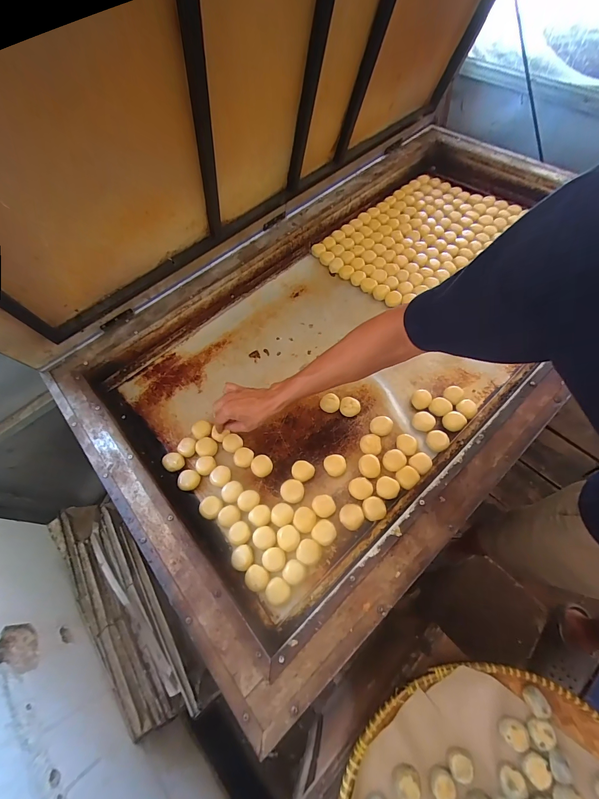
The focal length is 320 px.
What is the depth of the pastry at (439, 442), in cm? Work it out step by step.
Opposite edges: (425, 441), (450, 441)
Physical span ≈ 4.5 cm
Span in the image = 450 − 425 = 25 px
Distance = focal length × physical span / span in the image = 320 × 4.5 / 25 = 57.6 cm
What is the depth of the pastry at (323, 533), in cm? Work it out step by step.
Opposite edges: (332, 522), (317, 542)
Physical span ≈ 4.2 cm
Span in the image = √((332 − 317)² + (542 − 522)²) = 25 px
Distance = focal length × physical span / span in the image = 320 × 4.2 / 25 = 53.8 cm
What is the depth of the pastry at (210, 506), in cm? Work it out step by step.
Opposite edges: (216, 496), (203, 517)
Physical span ≈ 4.4 cm
Span in the image = √((216 − 203)² + (517 − 496)²) = 25 px
Distance = focal length × physical span / span in the image = 320 × 4.4 / 25 = 56.3 cm
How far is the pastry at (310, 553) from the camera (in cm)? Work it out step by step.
Opposite edges: (308, 538), (308, 566)
Physical span ≈ 4.6 cm
Span in the image = 566 − 538 = 28 px
Distance = focal length × physical span / span in the image = 320 × 4.6 / 28 = 52.6 cm
